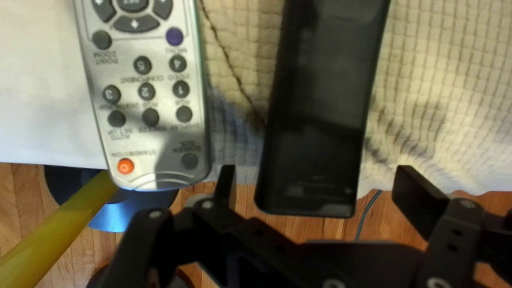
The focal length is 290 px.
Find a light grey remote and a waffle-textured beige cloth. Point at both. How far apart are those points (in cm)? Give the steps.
Light grey remote: at (139, 34), depth: about 12.2 cm
Waffle-textured beige cloth: at (440, 119), depth: about 17.5 cm
Difference in the image plane: about 16.1 cm
Depth difference = 17.5 - 12.2 = 5.3 cm
Total distance = sqrt(difference in the image plane^2 + depth difference^2) = sqrt(16.1^2 + 5.3^2) = 16.9 cm
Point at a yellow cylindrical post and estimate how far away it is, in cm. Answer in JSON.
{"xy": [29, 260], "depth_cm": 42.3}
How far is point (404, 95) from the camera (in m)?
0.17
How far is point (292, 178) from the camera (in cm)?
14.8
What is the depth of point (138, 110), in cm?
13.0
